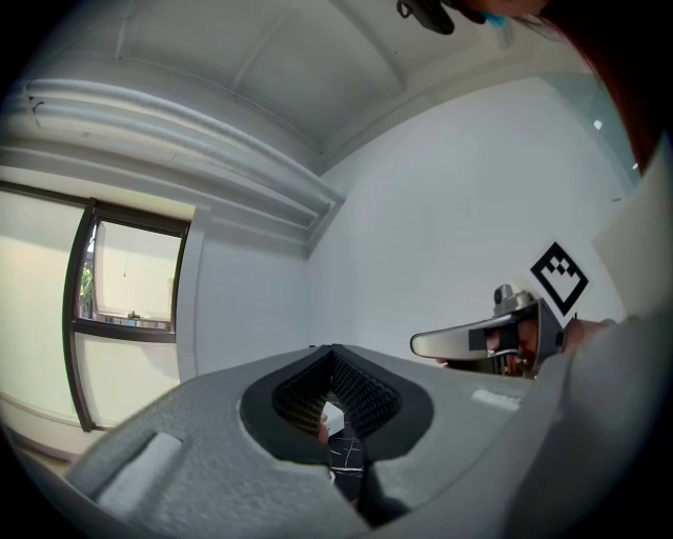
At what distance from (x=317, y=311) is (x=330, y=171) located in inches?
56.47

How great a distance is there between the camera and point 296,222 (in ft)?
5.087

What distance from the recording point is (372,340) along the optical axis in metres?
0.962

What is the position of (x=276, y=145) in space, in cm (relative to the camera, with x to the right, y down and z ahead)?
(-65.5, -136.7, 145.3)

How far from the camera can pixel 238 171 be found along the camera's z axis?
88.6 centimetres

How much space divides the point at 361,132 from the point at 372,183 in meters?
0.805

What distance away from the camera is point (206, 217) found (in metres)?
0.930

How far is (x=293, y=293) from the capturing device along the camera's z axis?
1388 mm

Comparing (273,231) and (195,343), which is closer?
(195,343)

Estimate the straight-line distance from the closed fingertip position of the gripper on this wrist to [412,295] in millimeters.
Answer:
850

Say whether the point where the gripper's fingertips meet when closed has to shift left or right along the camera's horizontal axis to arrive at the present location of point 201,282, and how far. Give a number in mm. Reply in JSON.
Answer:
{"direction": "left", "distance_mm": 905}

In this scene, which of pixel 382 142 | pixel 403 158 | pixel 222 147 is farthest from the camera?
pixel 382 142

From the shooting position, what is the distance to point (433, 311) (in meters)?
0.738

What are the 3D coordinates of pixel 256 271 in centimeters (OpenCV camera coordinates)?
(-62.3, 2.4, 118.1)

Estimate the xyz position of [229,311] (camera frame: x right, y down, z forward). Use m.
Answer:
(-0.743, 0.305, 0.984)

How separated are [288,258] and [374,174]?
1030mm

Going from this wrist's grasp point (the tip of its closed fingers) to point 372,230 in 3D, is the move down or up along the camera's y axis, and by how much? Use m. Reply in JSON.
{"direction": "up", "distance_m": 0.322}

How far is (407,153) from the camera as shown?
93.5 centimetres

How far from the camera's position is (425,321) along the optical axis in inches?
29.93

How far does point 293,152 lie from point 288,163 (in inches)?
40.93

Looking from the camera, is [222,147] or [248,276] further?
[248,276]

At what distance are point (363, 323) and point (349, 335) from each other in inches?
6.05

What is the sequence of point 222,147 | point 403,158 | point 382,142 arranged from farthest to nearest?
point 382,142 > point 403,158 > point 222,147

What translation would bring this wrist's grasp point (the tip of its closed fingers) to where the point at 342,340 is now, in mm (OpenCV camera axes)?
(49, 497, 1027)

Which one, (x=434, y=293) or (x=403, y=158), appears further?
(x=403, y=158)

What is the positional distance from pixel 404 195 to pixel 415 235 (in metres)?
0.295

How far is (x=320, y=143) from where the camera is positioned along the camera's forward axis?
188.9cm
